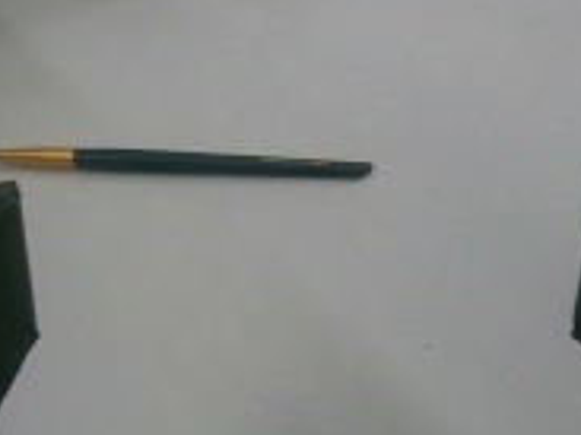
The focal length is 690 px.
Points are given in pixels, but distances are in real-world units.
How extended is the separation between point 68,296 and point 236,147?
83 mm

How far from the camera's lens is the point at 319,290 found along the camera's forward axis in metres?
0.209

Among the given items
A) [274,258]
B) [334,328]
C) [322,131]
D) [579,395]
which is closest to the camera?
[579,395]

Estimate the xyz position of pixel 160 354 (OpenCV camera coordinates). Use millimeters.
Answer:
(-38, 40, 198)

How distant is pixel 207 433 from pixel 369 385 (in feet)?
0.147

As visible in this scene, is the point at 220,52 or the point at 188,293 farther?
the point at 220,52

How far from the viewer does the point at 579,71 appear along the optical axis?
266 millimetres

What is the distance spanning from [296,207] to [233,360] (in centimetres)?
6.1

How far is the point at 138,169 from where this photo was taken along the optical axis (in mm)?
251

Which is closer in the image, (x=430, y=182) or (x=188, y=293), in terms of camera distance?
(x=188, y=293)

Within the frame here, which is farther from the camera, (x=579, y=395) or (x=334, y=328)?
(x=334, y=328)

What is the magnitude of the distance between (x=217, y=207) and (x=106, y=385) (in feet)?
0.238

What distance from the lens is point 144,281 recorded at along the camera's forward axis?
0.218m

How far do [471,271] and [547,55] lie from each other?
113 millimetres

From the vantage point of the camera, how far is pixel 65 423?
0.610 ft

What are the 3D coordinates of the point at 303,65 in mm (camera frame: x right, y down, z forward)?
(5, -63, 287)

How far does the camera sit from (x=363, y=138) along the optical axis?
0.253 meters

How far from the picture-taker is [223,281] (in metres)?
0.215

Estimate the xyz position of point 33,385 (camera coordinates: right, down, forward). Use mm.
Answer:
(-75, 49, 195)

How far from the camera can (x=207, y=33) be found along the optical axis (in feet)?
1.019

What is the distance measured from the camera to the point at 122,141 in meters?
0.266

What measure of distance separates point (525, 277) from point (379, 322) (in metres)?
0.045

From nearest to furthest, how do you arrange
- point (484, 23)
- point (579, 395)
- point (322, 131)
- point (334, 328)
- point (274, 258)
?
point (579, 395) → point (334, 328) → point (274, 258) → point (322, 131) → point (484, 23)
